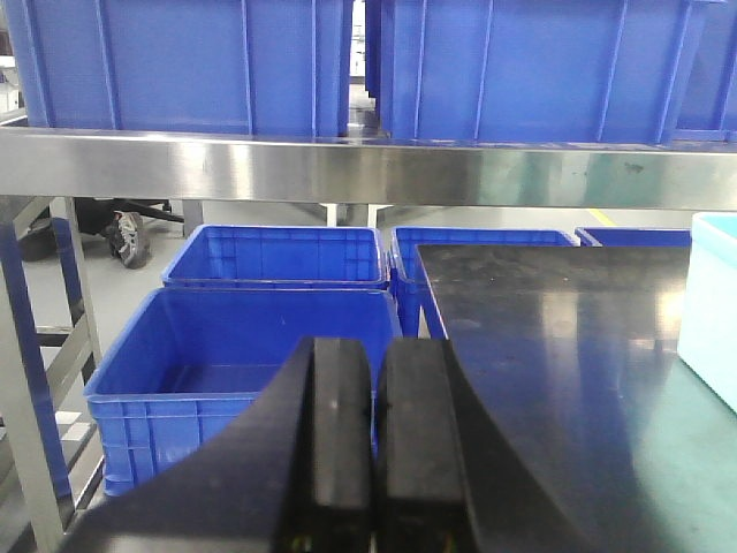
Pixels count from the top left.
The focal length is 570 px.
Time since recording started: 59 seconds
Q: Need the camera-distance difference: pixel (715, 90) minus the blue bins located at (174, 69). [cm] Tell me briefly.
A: 16.0 cm.
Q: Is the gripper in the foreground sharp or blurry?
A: Blurry, out of focus
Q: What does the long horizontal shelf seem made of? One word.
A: Metal
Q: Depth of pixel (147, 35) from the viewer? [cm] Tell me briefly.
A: 54.8 cm from the camera.
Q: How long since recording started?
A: 59 seconds
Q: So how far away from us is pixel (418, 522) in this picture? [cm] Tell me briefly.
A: It's roughly 7.5 cm from the lens.
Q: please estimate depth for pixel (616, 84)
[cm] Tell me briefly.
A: 59.9 cm.
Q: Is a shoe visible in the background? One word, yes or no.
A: Yes
